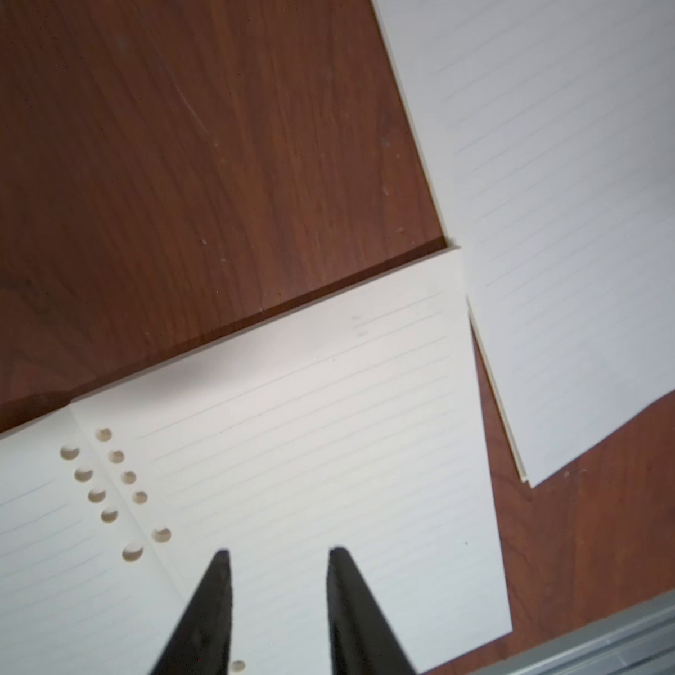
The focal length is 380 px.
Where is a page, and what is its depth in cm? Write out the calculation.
Pixel: (298, 441)
Endpoints: (168, 568), (484, 440)
Size in pixels = √((484 − 168)² + (568 − 440)²) = 341 px
True size ≈ 15.3 cm
Depth = focal length × true size / size in pixels = 380 × 15.3 / 341 = 17.0 cm
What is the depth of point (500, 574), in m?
0.205
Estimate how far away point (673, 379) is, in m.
0.183
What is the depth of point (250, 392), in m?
0.148
